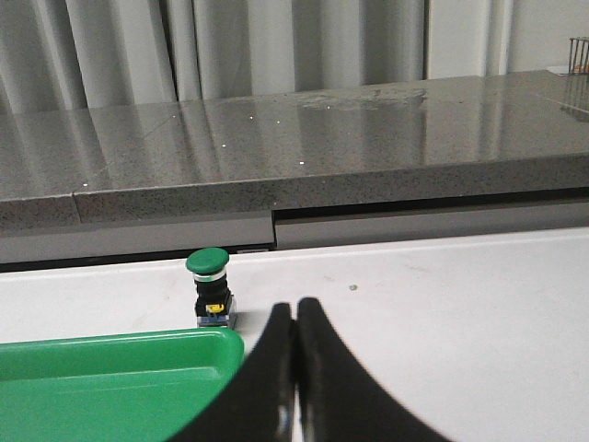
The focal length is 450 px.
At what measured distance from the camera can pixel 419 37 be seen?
107.2cm

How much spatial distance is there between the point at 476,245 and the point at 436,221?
2.04 inches

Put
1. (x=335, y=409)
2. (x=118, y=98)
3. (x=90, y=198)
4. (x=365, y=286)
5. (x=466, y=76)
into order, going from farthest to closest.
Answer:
(x=118, y=98) > (x=466, y=76) > (x=90, y=198) > (x=365, y=286) > (x=335, y=409)

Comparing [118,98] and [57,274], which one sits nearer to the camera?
[57,274]

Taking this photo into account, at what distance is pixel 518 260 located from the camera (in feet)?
1.627

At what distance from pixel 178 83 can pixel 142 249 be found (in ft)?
2.139

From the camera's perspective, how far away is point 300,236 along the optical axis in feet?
1.839

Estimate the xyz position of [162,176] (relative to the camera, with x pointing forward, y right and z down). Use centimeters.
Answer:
(55.9, -15.9, -4.2)

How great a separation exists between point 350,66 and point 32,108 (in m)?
0.799

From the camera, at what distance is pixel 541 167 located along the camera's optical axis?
19.86 inches

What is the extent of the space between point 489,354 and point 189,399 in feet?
0.797

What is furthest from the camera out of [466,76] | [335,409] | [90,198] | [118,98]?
[118,98]

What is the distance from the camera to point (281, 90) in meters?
1.131

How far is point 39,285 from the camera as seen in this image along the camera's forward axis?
53.3 cm

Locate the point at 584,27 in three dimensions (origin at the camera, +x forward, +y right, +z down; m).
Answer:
(1.023, 0.659, -0.411)

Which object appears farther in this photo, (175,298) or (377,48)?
(377,48)

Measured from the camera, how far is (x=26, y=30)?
1086 mm

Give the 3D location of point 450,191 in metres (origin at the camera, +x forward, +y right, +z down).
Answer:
(0.518, 0.181, -0.021)

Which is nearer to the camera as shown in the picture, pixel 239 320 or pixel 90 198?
pixel 239 320

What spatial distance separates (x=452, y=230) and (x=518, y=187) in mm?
88

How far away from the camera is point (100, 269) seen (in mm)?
558

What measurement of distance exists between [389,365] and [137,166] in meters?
0.414

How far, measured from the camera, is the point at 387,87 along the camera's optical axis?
3.342 ft
